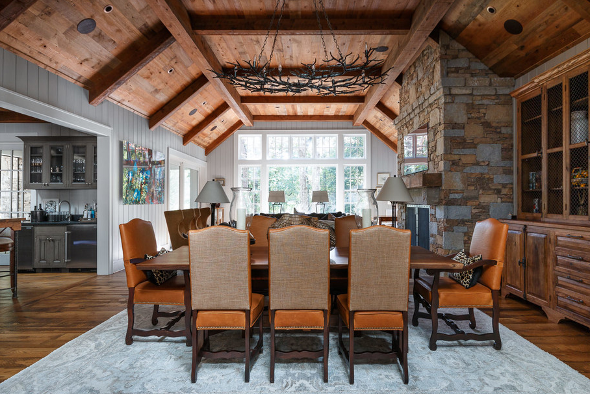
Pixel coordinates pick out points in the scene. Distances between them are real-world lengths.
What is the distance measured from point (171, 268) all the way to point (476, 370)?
220 cm

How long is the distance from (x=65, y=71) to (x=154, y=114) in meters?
2.29

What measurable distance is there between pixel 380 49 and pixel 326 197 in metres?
4.35

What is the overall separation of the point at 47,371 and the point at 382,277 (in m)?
2.33

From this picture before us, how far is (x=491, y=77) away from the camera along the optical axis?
13.8ft

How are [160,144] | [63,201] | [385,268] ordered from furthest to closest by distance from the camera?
1. [160,144]
2. [63,201]
3. [385,268]

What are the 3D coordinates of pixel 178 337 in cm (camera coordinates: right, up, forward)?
(-99, -120, 278)

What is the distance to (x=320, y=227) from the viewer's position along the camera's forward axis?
2.97m

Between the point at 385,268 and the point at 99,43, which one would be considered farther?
the point at 99,43

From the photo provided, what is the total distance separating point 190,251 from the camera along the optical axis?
79.9 inches

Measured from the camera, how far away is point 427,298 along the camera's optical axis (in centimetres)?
254

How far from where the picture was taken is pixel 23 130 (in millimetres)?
5892

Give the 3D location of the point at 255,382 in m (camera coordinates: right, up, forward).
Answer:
(-0.25, -1.18, 2.06)

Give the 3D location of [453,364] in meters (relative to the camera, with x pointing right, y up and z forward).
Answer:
(1.12, -1.18, 2.23)

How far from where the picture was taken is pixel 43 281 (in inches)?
188

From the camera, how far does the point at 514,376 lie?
6.74ft

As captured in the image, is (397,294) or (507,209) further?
(507,209)

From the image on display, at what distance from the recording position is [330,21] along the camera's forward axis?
4204mm

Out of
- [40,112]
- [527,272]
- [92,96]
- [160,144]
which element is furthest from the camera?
[160,144]

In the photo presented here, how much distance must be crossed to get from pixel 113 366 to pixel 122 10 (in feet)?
12.4

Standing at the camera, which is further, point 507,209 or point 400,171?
point 400,171

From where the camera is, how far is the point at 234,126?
9764mm

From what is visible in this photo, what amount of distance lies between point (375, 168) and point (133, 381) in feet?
28.3
